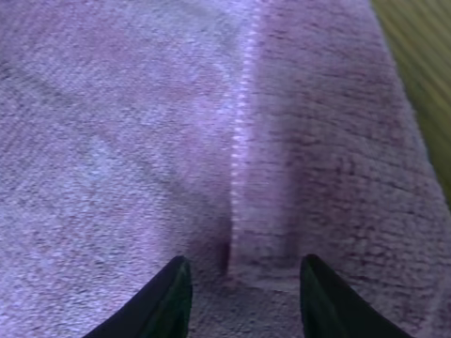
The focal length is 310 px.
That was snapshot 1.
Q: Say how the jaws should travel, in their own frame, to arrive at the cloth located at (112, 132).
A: 44 millimetres left / 39 millimetres up / 27 millimetres forward
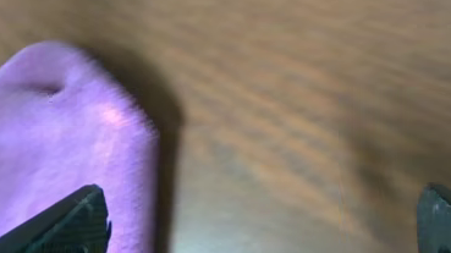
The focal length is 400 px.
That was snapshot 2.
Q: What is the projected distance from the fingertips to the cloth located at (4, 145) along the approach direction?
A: roughly 122 millimetres
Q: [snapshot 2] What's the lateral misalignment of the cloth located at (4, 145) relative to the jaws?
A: 151 millimetres left
